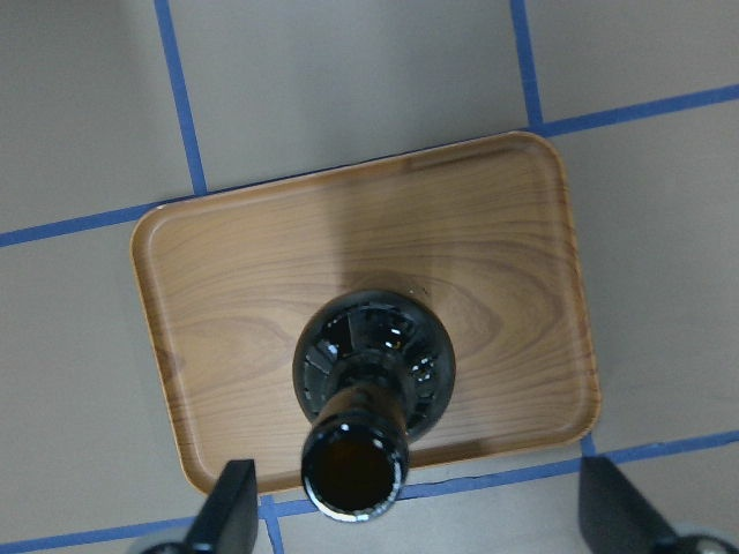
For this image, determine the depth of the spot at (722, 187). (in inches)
14.6 inches
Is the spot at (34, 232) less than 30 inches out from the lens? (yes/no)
Yes
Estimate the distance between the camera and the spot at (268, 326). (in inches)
15.5 inches
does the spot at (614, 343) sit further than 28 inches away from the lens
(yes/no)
No
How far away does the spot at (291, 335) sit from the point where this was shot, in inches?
15.5 inches
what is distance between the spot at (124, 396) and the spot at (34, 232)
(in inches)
5.5 inches
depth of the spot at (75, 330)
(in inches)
15.9 inches
